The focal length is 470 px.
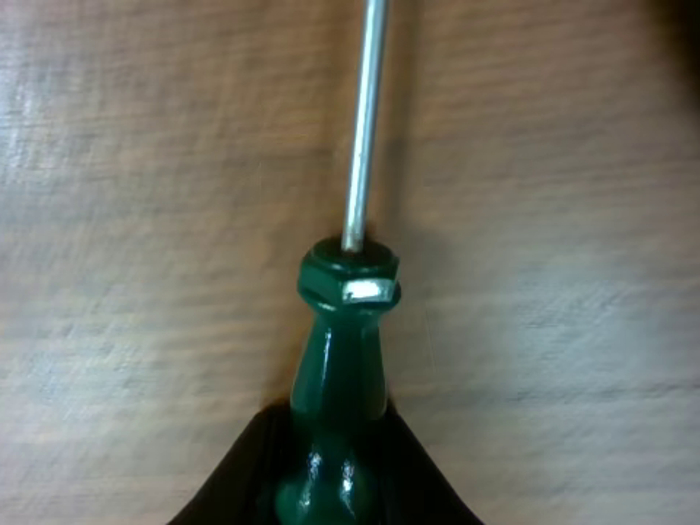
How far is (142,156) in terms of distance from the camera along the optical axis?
7.0cm

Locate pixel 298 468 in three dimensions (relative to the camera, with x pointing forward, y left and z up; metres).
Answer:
(0.079, 0.009, -0.034)

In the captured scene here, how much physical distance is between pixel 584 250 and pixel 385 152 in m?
0.037

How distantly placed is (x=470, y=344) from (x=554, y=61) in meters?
0.048

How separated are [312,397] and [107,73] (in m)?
0.057

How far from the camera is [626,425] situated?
96 mm

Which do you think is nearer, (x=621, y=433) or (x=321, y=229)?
(x=321, y=229)

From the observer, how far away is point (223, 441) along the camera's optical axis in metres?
0.095

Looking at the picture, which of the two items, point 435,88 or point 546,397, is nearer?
point 435,88

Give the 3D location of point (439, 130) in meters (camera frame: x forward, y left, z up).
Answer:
(0.070, -0.013, 0.019)

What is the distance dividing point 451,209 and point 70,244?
6.2 cm

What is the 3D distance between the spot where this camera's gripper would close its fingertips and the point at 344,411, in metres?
0.022

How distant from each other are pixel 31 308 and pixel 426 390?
0.073 meters

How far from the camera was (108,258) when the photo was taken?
0.077 metres

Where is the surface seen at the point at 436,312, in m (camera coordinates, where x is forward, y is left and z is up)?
(0.083, -0.015, -0.009)

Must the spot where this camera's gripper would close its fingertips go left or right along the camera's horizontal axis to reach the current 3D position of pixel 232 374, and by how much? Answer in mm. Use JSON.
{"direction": "left", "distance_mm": 17}

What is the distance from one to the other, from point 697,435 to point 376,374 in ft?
0.233

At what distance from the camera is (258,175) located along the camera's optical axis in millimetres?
72

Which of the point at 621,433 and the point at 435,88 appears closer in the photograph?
the point at 435,88

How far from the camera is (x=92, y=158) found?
0.070 meters

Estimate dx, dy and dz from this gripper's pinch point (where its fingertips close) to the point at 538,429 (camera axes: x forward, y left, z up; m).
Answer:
(0.001, -0.042, 0.001)

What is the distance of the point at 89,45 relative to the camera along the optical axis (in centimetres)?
6.3

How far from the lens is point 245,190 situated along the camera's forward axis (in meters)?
0.073

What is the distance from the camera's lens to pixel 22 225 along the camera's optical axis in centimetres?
7.4
